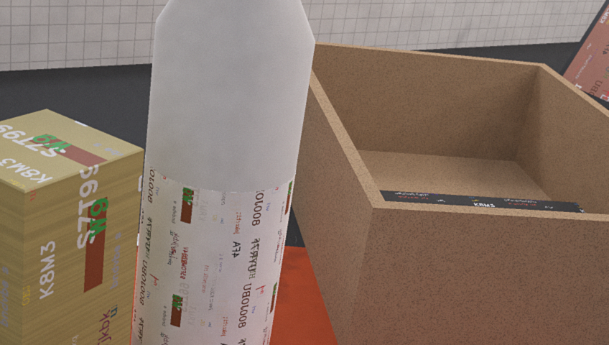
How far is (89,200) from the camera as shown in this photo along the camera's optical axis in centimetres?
40.4

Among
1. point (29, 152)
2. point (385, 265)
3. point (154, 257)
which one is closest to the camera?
point (29, 152)

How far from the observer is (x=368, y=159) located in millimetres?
952

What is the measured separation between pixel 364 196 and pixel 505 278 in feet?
0.381

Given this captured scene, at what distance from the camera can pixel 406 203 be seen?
1.875 ft

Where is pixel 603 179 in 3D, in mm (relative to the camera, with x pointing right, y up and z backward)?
(285, -7, -824)

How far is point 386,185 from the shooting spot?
0.893 metres

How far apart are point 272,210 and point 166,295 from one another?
7.9cm

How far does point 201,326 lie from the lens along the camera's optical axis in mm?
499

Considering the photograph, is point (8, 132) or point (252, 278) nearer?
point (8, 132)

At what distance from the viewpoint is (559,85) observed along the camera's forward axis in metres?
0.920

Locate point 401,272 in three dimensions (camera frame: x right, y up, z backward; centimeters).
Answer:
(6.6, -6.8, -58.3)

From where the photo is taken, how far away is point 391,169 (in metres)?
0.935

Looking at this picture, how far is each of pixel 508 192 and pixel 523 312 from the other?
1.067ft

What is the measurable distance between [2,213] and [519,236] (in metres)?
0.348

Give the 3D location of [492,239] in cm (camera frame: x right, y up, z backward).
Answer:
(12.7, -4.5, -58.4)

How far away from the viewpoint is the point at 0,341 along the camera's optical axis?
406 millimetres

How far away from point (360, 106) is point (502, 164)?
0.601ft

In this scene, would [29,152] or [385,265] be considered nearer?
[29,152]

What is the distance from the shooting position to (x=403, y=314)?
59.8cm

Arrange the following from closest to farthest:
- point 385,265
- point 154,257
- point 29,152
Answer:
point 29,152 < point 154,257 < point 385,265

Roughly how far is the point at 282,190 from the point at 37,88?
61.6 cm

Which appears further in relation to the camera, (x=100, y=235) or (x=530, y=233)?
(x=530, y=233)
